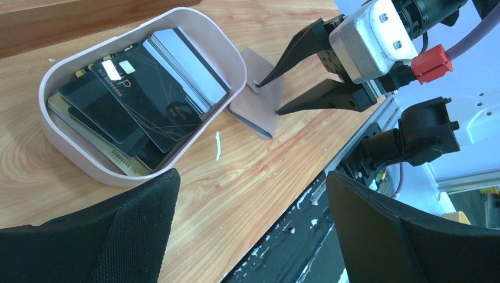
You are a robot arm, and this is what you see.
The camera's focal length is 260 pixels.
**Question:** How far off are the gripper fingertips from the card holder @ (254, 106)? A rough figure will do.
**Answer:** 17cm

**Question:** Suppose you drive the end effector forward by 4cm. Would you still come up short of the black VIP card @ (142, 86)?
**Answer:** Yes

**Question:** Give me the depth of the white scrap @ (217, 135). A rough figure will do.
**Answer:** 28cm

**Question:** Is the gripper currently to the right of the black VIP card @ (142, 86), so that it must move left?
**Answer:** Yes

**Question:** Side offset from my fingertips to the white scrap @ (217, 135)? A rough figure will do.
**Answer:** Left by 4cm

